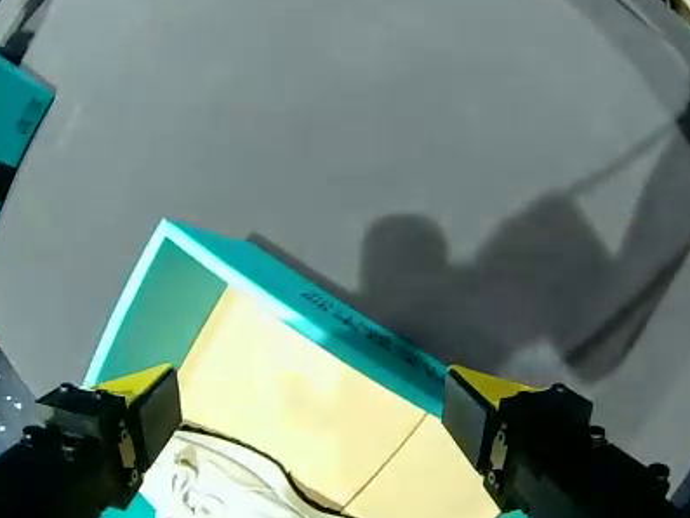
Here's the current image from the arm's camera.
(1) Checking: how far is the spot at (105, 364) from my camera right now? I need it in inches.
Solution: 7.6 in
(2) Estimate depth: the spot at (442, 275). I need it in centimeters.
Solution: 31.1 cm
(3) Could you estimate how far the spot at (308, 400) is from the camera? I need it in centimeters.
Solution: 30.9 cm
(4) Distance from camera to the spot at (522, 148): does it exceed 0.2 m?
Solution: yep
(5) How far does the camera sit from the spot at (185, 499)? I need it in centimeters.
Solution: 23.7 cm
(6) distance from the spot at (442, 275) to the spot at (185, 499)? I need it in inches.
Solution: 11.6 in
